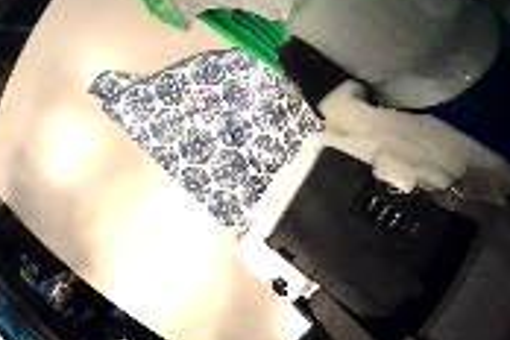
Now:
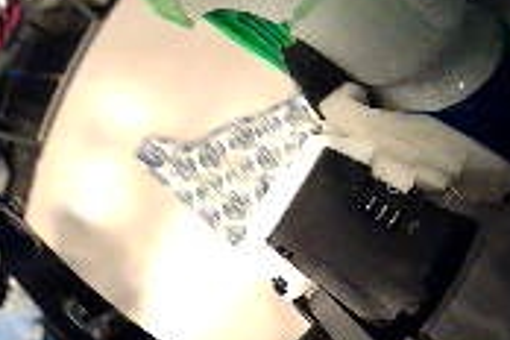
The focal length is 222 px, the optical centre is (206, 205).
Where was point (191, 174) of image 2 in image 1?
[147, 108]
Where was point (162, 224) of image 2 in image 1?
[118, 171]
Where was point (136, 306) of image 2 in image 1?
[87, 262]
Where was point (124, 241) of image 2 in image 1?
[78, 194]
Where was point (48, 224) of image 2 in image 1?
[3, 176]
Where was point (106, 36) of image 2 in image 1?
out of view
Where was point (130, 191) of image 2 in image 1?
[86, 136]
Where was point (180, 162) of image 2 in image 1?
[135, 95]
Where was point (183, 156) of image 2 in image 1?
[138, 89]
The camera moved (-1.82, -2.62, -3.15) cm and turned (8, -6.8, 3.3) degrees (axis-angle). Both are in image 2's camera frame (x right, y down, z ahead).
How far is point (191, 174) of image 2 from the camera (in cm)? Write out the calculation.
Match in image 1: (147, 108)
Lens distortion: too large to triangulate
Depth ≈ 28.0 cm
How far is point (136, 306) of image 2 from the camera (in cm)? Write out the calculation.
Match in image 1: (87, 262)
Lens distortion: too large to triangulate
Depth ≈ 33.6 cm
